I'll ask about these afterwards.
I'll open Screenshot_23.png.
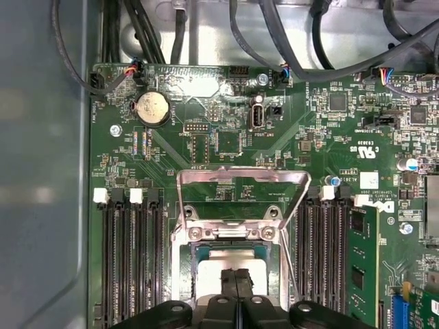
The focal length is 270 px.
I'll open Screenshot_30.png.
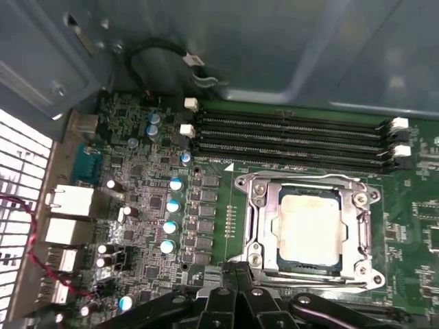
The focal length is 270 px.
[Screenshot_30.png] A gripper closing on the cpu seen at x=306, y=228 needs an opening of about 4.5 cm.
